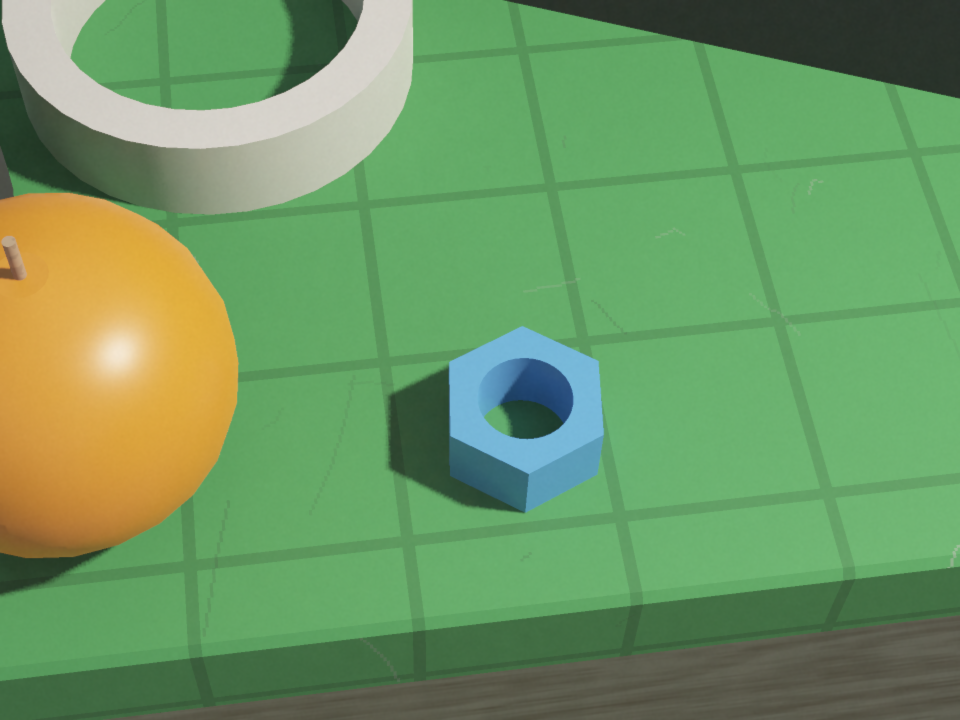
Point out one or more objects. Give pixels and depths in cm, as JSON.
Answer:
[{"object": "nut", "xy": [528, 379], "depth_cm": 37.5}]

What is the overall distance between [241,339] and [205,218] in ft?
0.120

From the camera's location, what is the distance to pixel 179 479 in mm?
331

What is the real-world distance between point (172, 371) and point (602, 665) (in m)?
0.959

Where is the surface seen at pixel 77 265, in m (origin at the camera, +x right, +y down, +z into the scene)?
(-0.075, -0.018, 0.318)

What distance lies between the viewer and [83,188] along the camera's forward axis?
413mm

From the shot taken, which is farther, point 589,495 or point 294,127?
point 294,127

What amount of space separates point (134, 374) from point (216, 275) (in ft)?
0.288

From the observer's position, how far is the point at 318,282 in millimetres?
399

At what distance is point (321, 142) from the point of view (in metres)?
0.402

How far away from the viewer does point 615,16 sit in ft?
1.460

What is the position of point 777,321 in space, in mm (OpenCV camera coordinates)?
(69, -9, 396)

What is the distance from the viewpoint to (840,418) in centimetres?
38.2

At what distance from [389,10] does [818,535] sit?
0.162 metres

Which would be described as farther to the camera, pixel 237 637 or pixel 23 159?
pixel 23 159

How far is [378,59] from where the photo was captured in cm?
40.6

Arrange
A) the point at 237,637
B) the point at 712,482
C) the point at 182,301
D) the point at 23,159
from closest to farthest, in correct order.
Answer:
the point at 182,301
the point at 237,637
the point at 712,482
the point at 23,159

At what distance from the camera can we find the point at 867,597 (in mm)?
371
